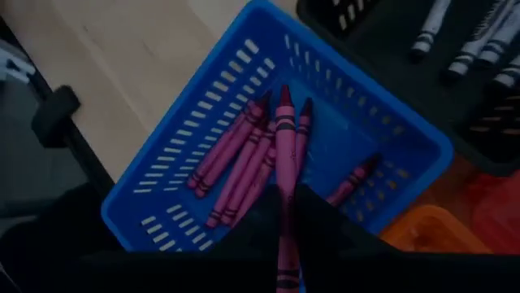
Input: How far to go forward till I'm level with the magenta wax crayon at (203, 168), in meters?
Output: Roughly 0.074 m ahead of the tips.
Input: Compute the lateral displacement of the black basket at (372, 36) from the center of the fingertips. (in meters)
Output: It's 0.055 m to the right.
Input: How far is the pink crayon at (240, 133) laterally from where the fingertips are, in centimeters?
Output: Probably 2.6 cm to the left.
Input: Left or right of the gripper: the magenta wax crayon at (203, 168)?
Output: Hmm, left.
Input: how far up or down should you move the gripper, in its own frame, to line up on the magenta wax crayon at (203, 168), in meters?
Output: It's 0.024 m down in the gripper's frame.
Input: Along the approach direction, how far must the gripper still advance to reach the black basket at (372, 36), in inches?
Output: Around 3.0 in forward.
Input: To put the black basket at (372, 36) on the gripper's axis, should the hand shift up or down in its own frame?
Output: Move the gripper up.
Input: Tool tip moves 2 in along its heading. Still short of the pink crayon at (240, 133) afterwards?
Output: yes
